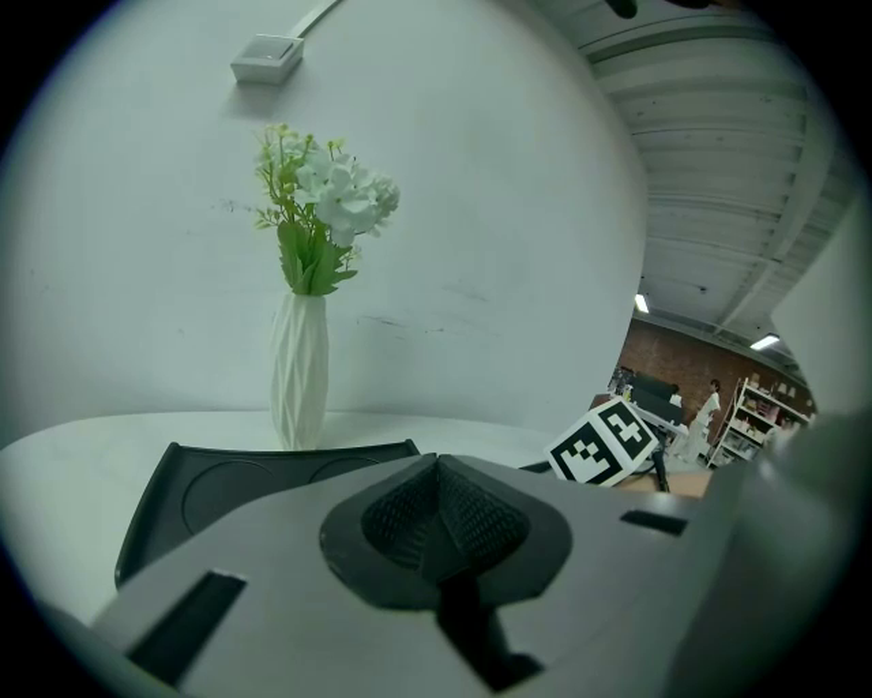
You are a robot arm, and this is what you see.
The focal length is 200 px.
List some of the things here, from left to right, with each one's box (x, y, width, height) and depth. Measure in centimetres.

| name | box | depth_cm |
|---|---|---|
| white flower bouquet | [256, 124, 143, 172] | 10.0 |
| white vase | [271, 292, 57, 159] | 18.5 |

